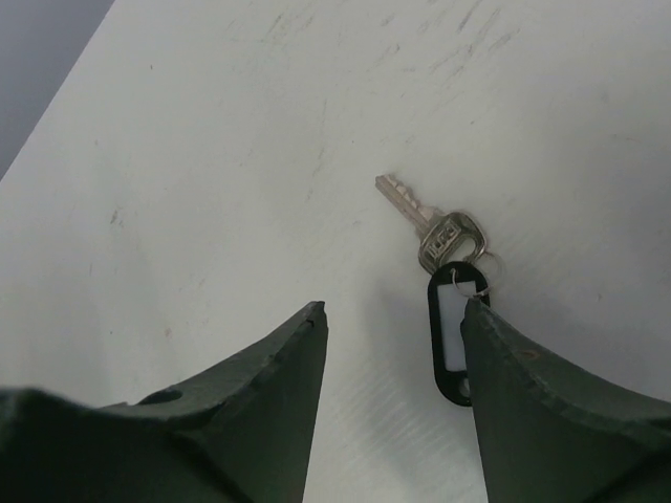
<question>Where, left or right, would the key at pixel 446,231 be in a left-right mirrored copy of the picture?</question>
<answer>Left</answer>
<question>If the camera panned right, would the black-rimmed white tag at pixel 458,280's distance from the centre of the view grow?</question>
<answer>No</answer>
